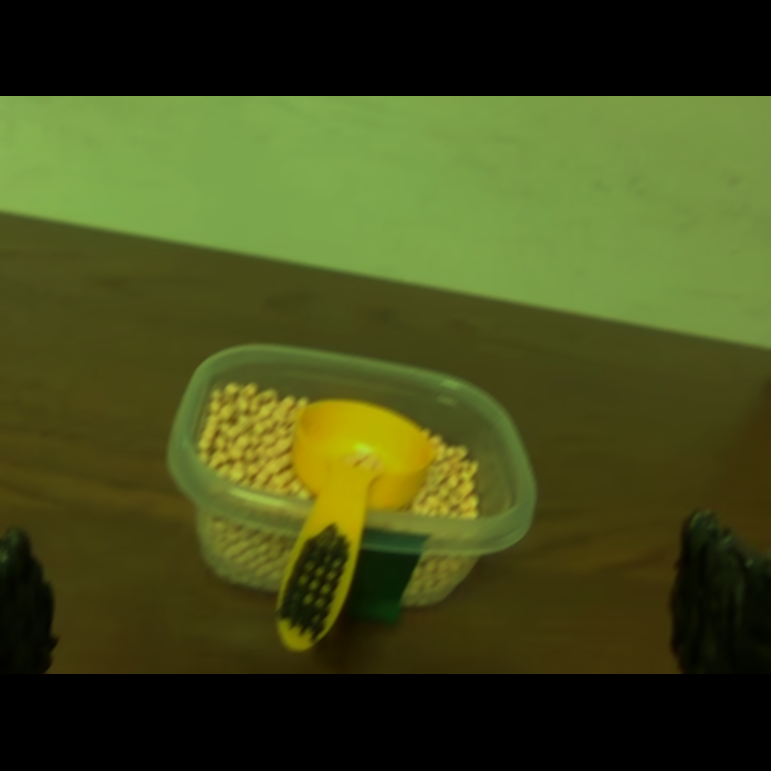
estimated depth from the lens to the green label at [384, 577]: 26.9 centimetres
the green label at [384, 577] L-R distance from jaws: 1.5 centimetres to the right
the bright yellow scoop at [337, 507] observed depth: 23.3 centimetres
